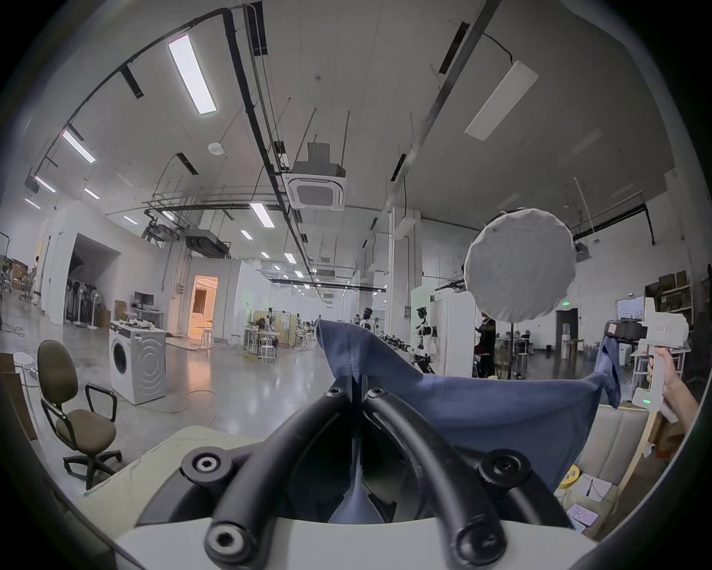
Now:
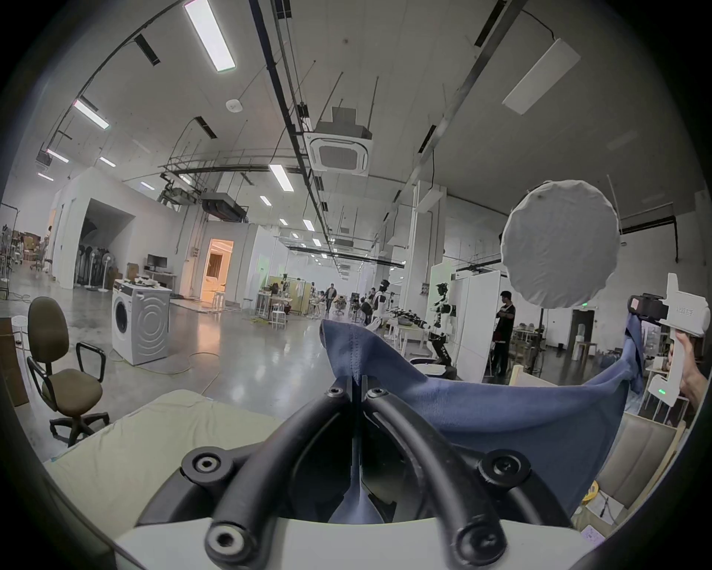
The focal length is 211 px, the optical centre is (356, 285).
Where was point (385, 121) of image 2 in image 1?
[357, 154]
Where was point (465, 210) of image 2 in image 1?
[440, 231]
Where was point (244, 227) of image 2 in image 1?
[228, 263]
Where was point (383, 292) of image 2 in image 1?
[367, 319]
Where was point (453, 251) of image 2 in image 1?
[432, 271]
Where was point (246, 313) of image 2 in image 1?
[235, 348]
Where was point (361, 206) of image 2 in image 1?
[339, 236]
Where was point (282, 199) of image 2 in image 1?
[263, 233]
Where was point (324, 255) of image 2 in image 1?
[306, 285]
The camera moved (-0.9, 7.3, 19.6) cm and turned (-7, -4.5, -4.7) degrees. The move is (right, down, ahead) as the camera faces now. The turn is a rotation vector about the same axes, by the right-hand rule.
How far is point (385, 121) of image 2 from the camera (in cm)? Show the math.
Match in image 1: (357, 154)
Lens distortion: too large to triangulate
Estimated depth: about 398.7 cm
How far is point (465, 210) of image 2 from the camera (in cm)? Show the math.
Match in image 1: (440, 231)
Lens distortion: too large to triangulate
Estimated depth: about 673.1 cm
